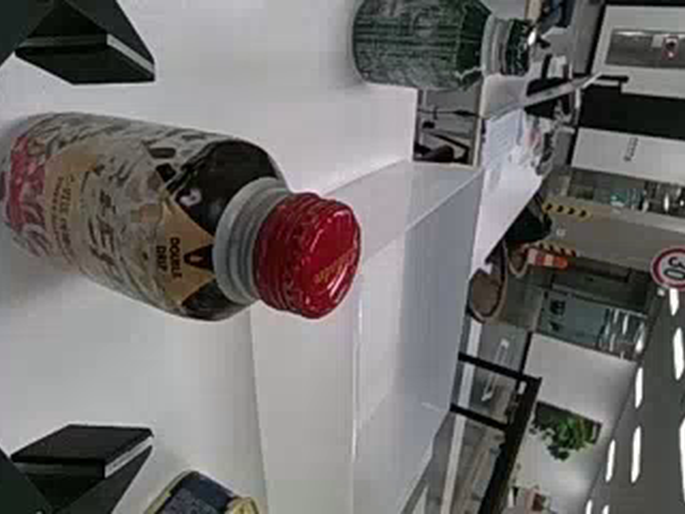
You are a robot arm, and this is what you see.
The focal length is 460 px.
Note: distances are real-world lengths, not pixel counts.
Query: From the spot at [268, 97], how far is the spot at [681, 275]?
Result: 531.5 cm
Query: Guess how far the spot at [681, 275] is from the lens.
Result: 434.0 cm
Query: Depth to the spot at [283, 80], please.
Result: 30.4 cm
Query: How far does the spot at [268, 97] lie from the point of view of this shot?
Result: 29.5 cm
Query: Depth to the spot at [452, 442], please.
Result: 568.9 cm
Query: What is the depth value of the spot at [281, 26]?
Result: 28.9 cm
